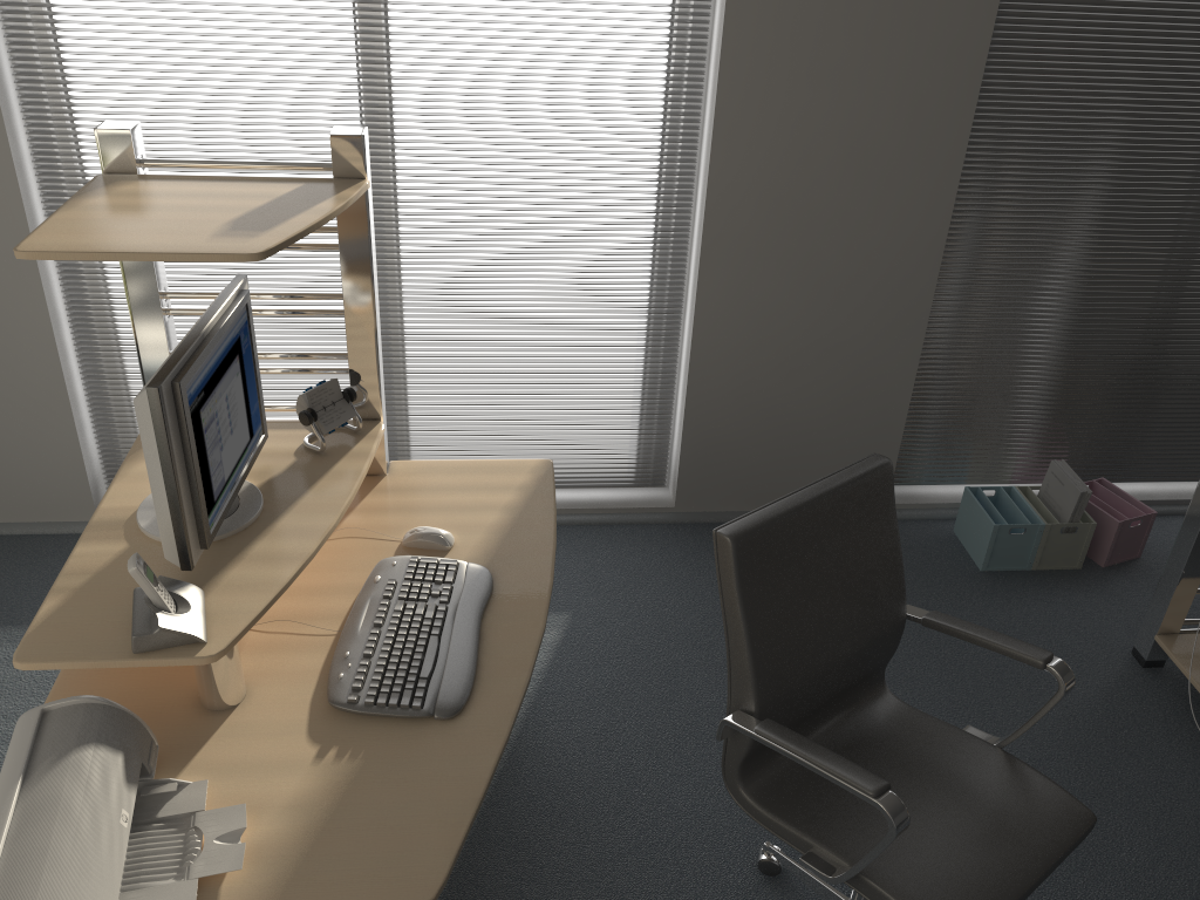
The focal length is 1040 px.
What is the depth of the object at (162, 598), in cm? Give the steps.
Edges: (138, 553), (138, 653)
Real span: about 17.2 cm
Apparent span = 653 - 553 = 100 px
Depth = focal length * real span / apparent span = 1040 * 17.2 / 100 = 178.9 cm
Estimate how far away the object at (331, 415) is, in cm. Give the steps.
Edges: (299, 420), (366, 392)
Real span: about 16.7 cm
Apparent span = sqrt((366 - 299)^2 + (420 - 392)^2) = 73 px
Depth = focal length * real span / apparent span = 1040 * 16.7 / 73 = 237.9 cm
